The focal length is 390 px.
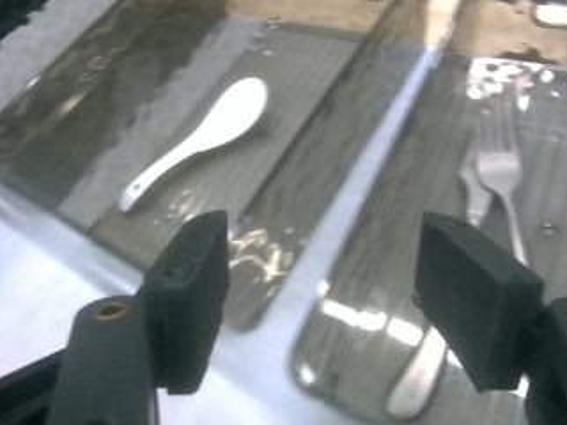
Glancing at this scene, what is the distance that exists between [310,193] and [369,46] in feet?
0.28

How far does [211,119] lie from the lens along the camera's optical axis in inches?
11.25

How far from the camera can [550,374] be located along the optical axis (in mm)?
62

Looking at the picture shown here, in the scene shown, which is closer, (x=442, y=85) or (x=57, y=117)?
(x=442, y=85)

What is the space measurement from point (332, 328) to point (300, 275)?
66 millimetres

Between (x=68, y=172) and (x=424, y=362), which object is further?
(x=68, y=172)

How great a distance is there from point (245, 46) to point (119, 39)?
106 millimetres

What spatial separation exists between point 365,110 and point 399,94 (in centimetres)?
5.7

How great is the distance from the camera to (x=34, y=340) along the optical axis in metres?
0.24

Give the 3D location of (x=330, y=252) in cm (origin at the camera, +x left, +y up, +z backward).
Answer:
(-2.8, -2.4, -22.8)

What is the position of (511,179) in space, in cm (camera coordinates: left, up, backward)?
(-13.5, 1.9, -22.5)

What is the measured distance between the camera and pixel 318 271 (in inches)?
8.80

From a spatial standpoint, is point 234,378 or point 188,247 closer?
point 188,247

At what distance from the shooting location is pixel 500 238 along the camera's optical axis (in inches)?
8.20

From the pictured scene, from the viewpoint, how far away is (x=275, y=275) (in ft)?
0.69

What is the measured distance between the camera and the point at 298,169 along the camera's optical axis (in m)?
0.19

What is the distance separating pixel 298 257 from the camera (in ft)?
0.75
